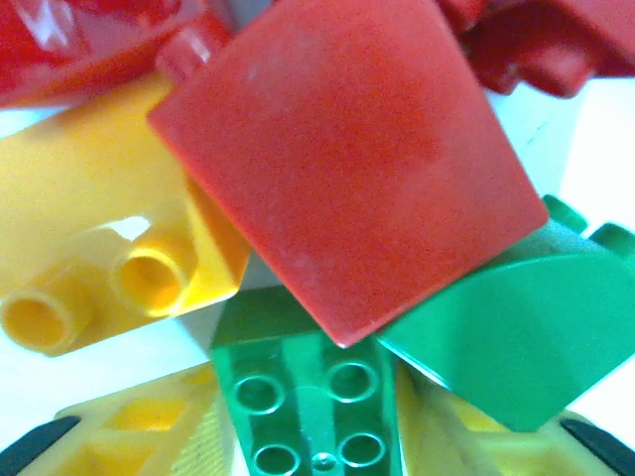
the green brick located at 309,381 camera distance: 71 mm
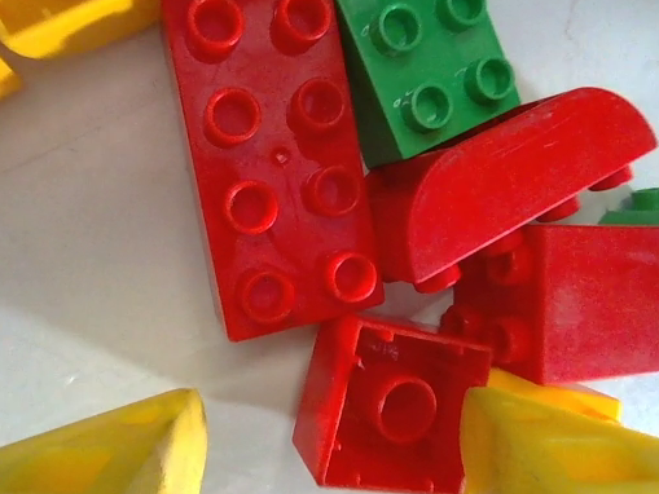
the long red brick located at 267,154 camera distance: 90 mm
